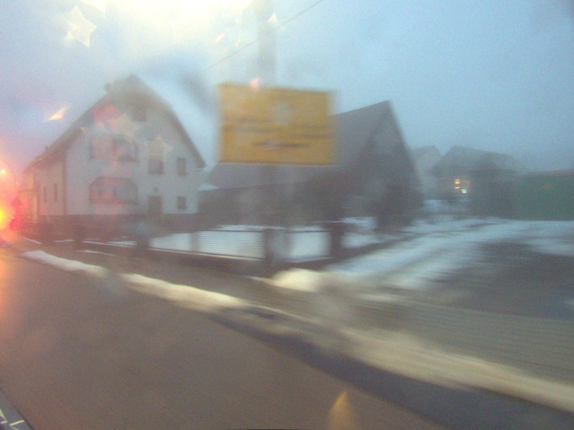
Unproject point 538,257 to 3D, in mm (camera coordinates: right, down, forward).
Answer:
(5618, 932, 8279)

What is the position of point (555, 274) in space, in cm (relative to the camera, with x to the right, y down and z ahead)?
(494, 106, 681)

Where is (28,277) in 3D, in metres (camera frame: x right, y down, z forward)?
(-6.63, 1.56, 8.90)

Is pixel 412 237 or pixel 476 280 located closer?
pixel 476 280

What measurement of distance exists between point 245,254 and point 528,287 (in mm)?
5952

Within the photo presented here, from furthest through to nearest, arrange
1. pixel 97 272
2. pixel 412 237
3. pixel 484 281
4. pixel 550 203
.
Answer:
1. pixel 550 203
2. pixel 412 237
3. pixel 97 272
4. pixel 484 281

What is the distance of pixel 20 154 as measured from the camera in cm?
211

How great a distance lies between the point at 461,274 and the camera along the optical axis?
748 centimetres

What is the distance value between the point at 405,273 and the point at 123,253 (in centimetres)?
943

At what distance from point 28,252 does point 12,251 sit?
8.84ft

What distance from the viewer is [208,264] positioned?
9.20 metres

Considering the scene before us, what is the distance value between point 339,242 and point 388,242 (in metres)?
2.39

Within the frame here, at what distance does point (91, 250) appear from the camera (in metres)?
14.1

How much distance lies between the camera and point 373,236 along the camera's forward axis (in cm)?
1148

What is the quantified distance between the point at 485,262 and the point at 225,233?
9.17 metres

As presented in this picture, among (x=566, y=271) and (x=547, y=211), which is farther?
(x=547, y=211)

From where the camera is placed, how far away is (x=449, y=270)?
7.83 meters

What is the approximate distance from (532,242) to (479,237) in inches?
68.1

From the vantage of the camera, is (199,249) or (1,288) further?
(199,249)

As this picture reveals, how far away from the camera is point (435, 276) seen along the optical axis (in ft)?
24.4

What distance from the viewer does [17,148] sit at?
6.80 feet

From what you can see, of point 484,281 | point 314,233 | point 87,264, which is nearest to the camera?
point 484,281

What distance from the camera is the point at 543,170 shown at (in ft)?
58.4
